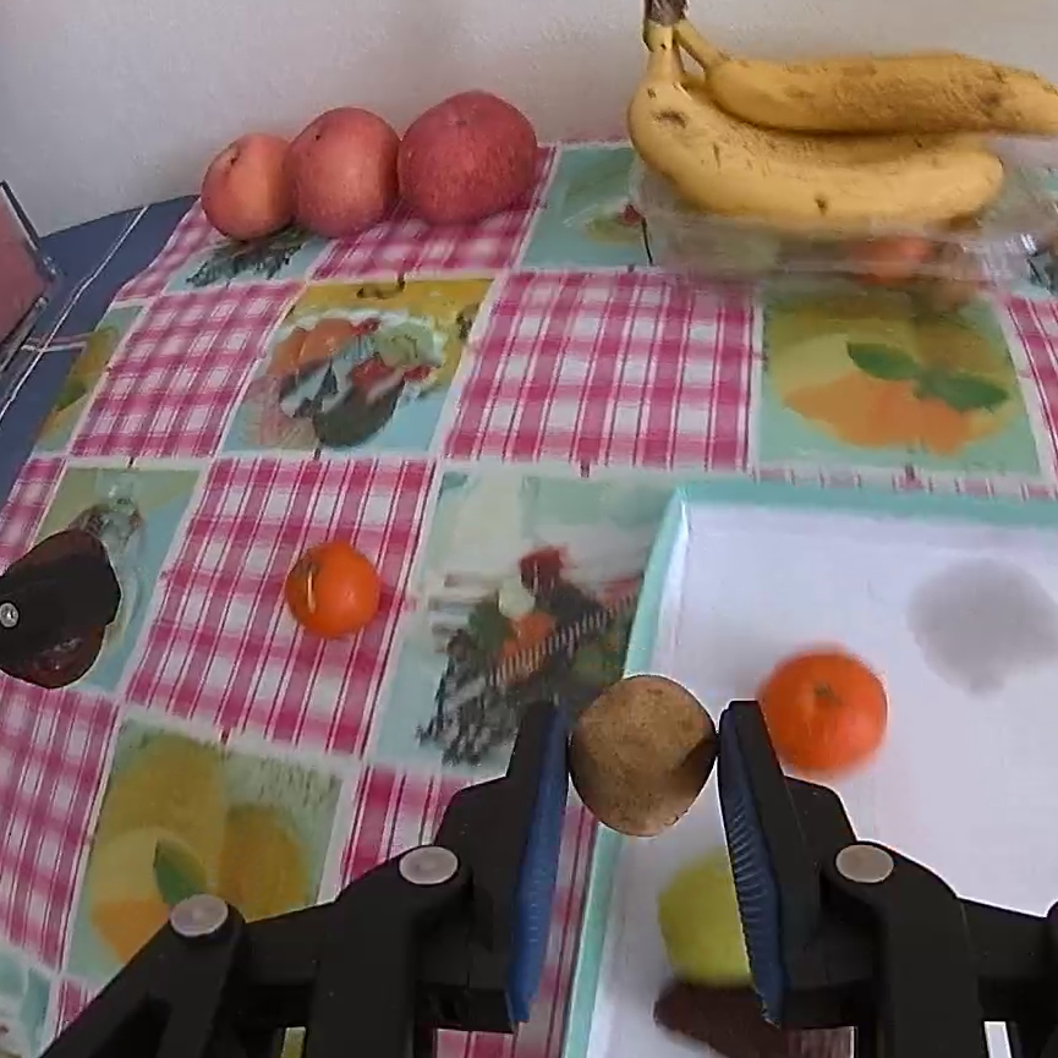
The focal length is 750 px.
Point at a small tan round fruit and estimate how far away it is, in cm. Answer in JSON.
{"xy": [647, 741], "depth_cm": 11.3}
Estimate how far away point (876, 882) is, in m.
0.071
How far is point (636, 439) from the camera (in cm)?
28.9
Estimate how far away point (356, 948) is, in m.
0.060
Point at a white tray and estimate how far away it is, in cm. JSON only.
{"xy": [1035, 769], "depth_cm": 20.8}
